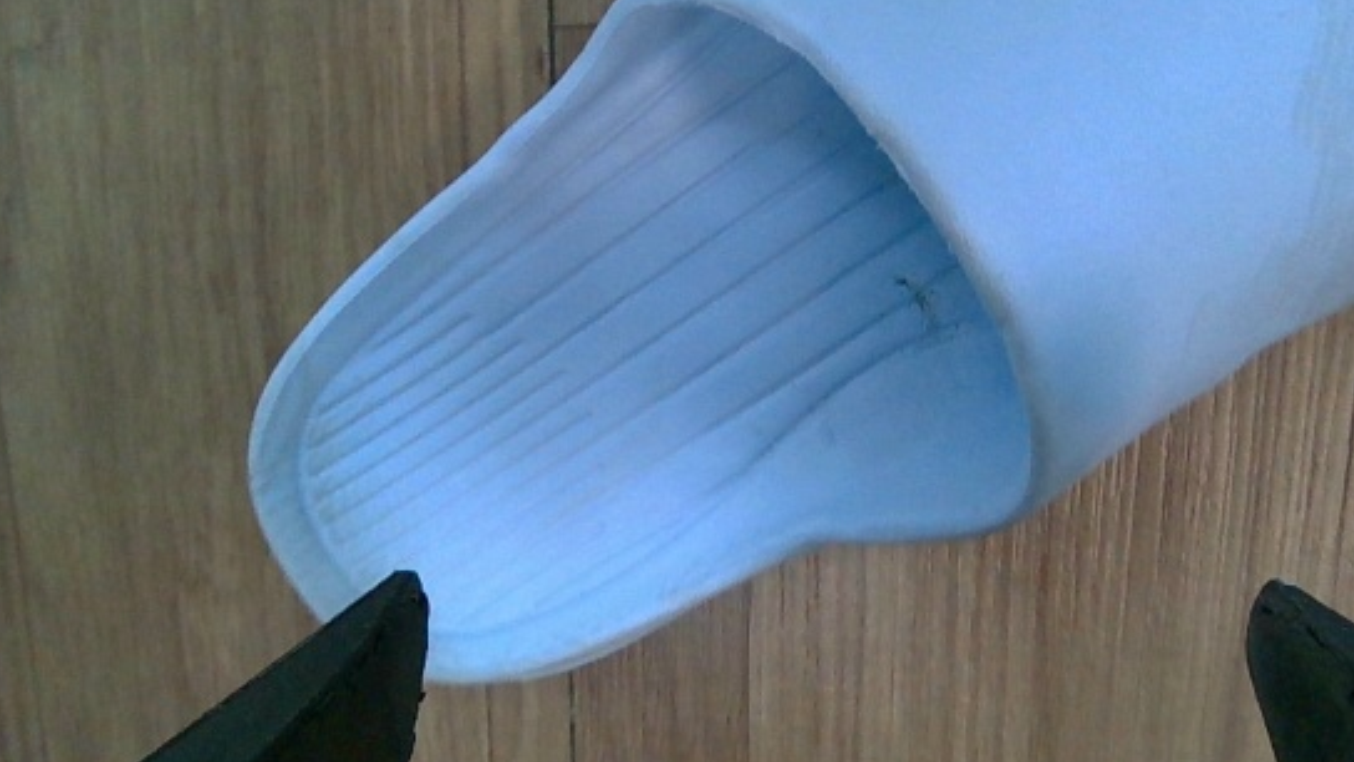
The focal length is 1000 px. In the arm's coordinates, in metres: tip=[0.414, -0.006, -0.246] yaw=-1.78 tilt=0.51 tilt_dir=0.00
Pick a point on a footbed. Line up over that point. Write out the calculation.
Footbed: at (685, 427)
Spot straight below the gripper: (846, 526)
Gap right in the picture ≈ -0.028 m
Gap up in the picture ≈ 0.013 m
Picture right, in the arm's axes = (cos(yaw), sin(yaw)) = (cos(-1.78), sin(-1.78)) = (-0.208, -0.978)
Picture up, in the arm's axes = (-sin(yaw), cos(yaw)) = (0.978, -0.208)
Move = gap right × picture right + gap up × picture up = -0.028 × (-0.208, -0.978) + 0.013 × (0.978, -0.208) = (0.019, 0.025) m
Target = tip + move = (0.414, -0.006) + (0.019, 0.025) = (0.433, 0.019) m
Distance to move = √(0.019² + 0.025²) = 0.031 m
Lined up before moving (within 0.02 m)? 0.031 ≥ 0.02, so no
